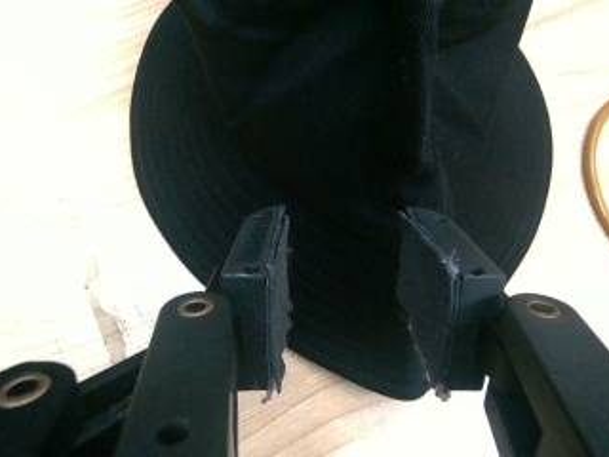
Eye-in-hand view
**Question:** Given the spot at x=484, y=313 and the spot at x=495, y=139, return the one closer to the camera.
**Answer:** the spot at x=484, y=313

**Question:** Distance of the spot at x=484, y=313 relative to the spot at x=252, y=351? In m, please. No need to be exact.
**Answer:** about 0.04 metres

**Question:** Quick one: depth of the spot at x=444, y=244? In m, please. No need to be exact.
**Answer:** about 0.09 metres

